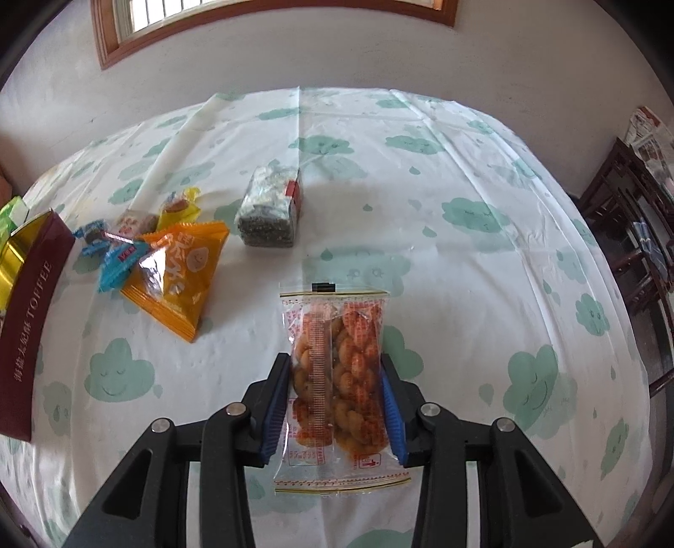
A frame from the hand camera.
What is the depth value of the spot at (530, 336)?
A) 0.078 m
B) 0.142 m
B
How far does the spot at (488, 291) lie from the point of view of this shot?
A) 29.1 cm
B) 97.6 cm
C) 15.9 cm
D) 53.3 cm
C
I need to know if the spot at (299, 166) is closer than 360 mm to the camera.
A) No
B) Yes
B
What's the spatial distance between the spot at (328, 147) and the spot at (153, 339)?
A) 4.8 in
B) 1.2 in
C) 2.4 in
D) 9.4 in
D
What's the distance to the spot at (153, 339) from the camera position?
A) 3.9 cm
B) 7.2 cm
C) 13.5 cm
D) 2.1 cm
C
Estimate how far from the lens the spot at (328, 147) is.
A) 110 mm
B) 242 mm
B
